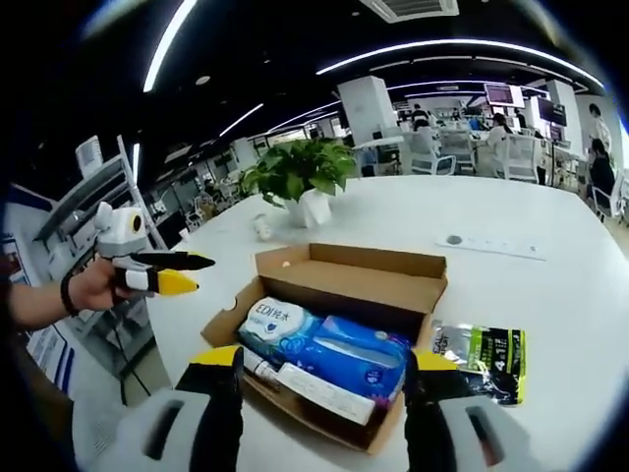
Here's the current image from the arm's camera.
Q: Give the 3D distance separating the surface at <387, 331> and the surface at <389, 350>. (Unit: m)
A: About 0.029 meters.
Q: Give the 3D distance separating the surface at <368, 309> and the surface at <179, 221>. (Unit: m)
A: About 2.540 meters.
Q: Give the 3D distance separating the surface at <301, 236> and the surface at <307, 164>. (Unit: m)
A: About 0.229 meters.
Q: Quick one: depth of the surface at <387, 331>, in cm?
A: It's about 22.9 centimeters away.
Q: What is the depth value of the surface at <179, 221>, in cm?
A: Close to 201.3 centimeters.
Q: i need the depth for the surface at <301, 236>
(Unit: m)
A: The camera is 0.665 meters from the surface at <301, 236>.
